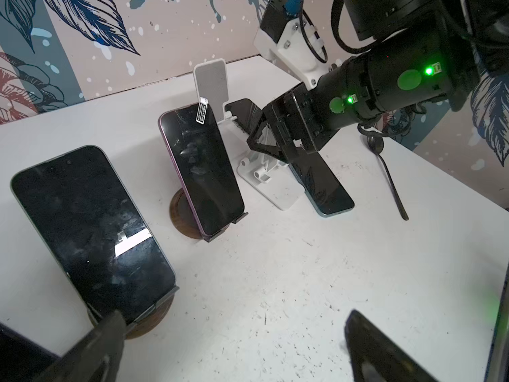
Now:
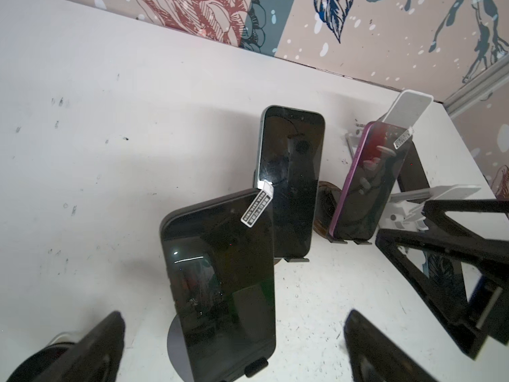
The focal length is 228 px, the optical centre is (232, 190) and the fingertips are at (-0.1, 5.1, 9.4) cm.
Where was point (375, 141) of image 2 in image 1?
[176, 130]
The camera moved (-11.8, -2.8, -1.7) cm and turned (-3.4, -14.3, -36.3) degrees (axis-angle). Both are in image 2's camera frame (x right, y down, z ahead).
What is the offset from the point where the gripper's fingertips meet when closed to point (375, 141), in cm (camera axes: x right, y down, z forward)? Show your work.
In image 1: (176, 130)
Lens distortion: small
Without the rotation = (176, 130) rotated by (3.4, 14.3, 36.3) degrees = (281, 112)
Disparity in x = 281 - 375 = -94 px
Pixels from centre = 281 - 232 = 49 px
Depth = (focal length × move right - pixels from centre × move ahead) / disparity = (228 × (-11.8) - 49 × (-1.7)) / (-94) = (-2690.4 - (-83.3)) / (-94) = -2607.1 / (-94) = 27.7 cm
Right of the camera ≈ 17.4 cm
Down from the camera ≈ -5.6 cm
Offset = (right, down, depth) - fingertips = (17.4, -5.6, 27.7) - (-0.1, 5.1, 9.4) = (17.5, -10.7, 18.3) cm
Between the fingers? no
